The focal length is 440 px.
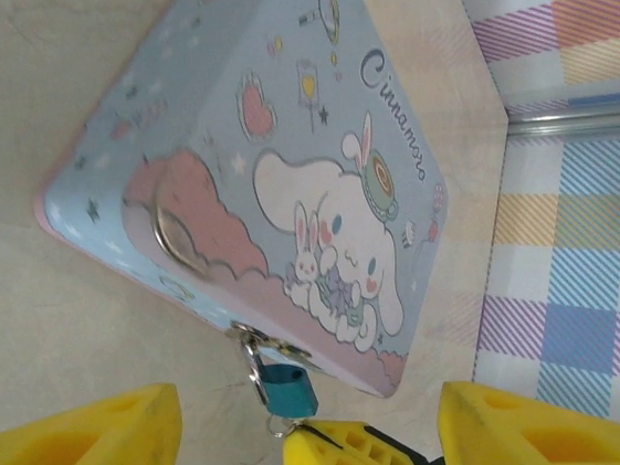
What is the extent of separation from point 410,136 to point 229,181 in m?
0.124

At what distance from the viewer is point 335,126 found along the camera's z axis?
0.161 meters

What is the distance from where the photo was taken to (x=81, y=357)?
0.164 m

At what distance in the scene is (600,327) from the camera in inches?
24.04

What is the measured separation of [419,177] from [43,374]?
0.187 m

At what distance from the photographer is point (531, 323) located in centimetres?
66.1

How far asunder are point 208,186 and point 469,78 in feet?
1.624

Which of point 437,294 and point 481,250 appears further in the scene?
point 481,250

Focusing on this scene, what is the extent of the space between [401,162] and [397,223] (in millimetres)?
29

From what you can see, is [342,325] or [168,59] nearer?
[168,59]

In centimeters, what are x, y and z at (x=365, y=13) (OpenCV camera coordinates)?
(2.2, -8.7, 17.3)

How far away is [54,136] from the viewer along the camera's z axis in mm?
153

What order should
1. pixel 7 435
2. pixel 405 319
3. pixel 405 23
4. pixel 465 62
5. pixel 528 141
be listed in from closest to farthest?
pixel 7 435, pixel 405 319, pixel 405 23, pixel 465 62, pixel 528 141

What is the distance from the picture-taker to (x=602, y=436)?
0.216 feet

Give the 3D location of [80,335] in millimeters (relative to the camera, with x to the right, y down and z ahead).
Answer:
(-88, 39, 163)

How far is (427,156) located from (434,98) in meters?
0.237

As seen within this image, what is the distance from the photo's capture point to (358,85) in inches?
6.80

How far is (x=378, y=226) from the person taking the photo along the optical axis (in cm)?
19.3

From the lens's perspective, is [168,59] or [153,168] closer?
[153,168]

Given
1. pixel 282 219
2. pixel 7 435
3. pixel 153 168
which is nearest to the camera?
pixel 7 435

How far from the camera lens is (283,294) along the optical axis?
0.142m

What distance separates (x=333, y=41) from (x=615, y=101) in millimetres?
678

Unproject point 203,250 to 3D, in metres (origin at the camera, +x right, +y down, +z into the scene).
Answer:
(-0.028, 0.005, 0.114)
